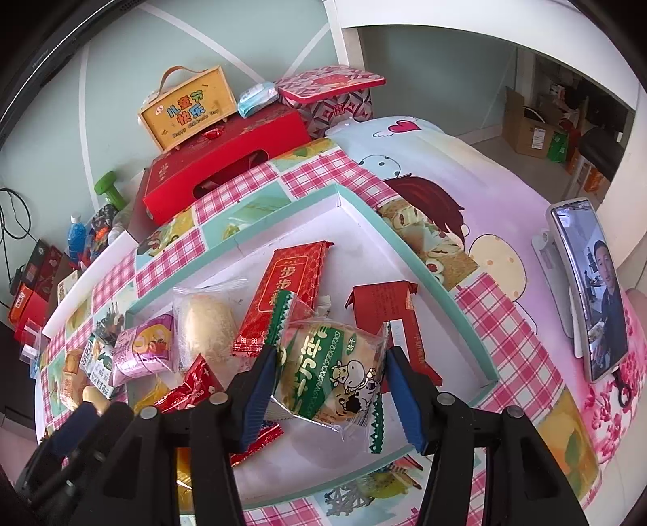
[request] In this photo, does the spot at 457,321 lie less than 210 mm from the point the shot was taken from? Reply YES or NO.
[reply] YES
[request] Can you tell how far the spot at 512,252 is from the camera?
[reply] 187 mm
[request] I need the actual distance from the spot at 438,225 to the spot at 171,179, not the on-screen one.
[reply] 431 mm
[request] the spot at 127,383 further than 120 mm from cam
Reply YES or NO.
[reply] YES
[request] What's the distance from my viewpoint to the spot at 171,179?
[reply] 352 mm
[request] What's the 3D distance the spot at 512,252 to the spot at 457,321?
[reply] 107 mm
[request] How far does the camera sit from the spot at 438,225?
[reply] 220 mm
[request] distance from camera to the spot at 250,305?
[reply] 192 mm
